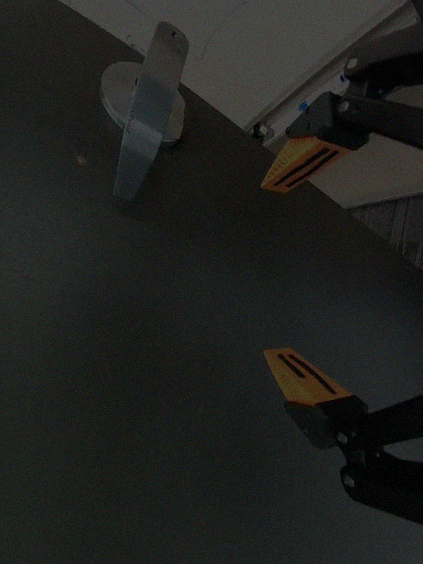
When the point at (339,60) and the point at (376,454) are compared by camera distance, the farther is the point at (339,60).
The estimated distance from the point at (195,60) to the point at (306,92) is 28.8cm.
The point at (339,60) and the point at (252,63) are 19.0cm apart.
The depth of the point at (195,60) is 50.6cm.
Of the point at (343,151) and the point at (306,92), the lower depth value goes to the point at (343,151).
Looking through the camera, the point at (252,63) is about 47.9cm away.
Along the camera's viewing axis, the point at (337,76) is 44.5cm out.
